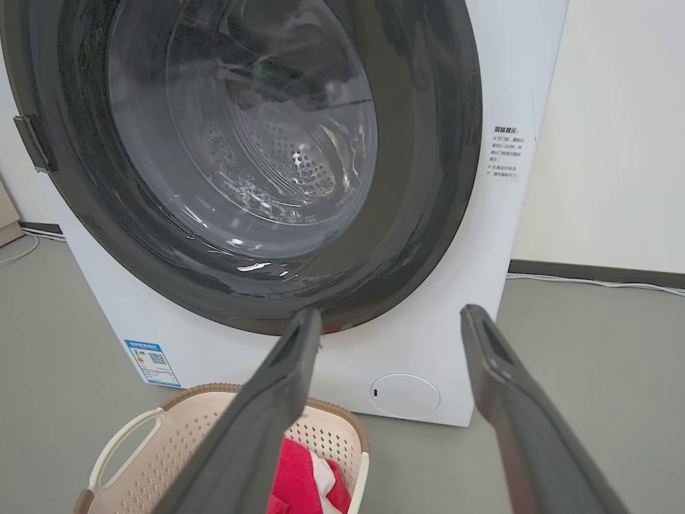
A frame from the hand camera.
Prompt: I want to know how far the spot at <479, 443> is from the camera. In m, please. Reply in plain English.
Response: In camera coordinates, the spot at <479, 443> has a depth of 0.525 m.

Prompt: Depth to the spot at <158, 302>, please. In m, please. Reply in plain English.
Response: The estimated depth of the spot at <158, 302> from the camera is 0.546 m.

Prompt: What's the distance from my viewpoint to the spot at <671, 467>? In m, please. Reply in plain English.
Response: The spot at <671, 467> lies at roughly 0.438 m from the camera.

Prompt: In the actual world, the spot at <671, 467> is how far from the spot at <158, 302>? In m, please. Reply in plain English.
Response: The direct distance between the spot at <671, 467> and the spot at <158, 302> works out to 0.817 m.

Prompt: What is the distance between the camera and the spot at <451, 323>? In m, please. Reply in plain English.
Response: The picture puts the spot at <451, 323> at a depth of 0.436 m.

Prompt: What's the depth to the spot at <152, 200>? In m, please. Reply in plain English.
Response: The spot at <152, 200> lies at roughly 0.486 m from the camera.

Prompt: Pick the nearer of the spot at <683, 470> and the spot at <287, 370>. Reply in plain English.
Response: Checking the spot at <683, 470> against the spot at <287, 370>, the one with less depth is the spot at <287, 370>.

